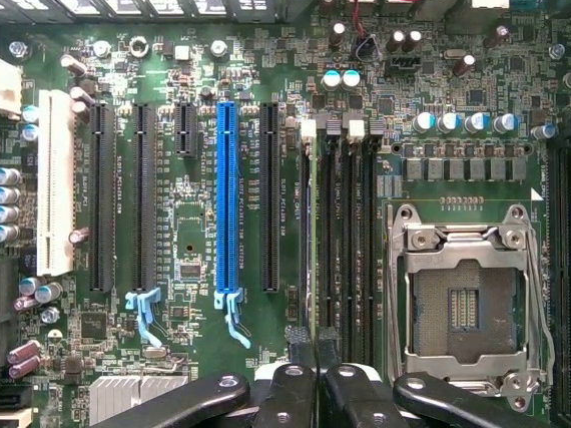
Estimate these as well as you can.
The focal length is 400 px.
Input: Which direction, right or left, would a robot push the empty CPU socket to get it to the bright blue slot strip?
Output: Left
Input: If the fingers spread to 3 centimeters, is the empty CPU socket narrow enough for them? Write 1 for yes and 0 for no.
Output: 0
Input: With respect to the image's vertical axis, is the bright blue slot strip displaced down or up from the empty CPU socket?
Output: Up
